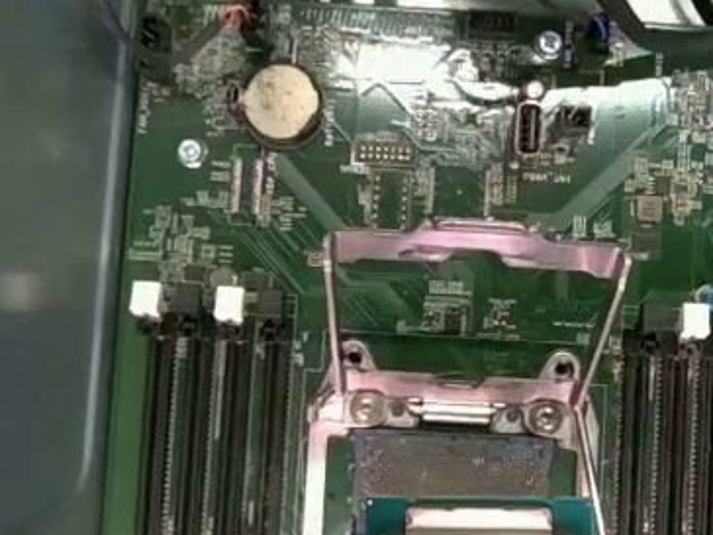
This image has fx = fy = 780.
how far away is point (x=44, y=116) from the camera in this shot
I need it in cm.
17.5 cm, roughly.
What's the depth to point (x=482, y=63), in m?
Looks like 0.209 m.
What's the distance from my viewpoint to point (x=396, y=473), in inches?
Maybe 7.8 in.
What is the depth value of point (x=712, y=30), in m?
Maybe 0.196 m.
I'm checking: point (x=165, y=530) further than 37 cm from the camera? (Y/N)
N
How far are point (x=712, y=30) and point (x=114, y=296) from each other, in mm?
It's about 172 mm.
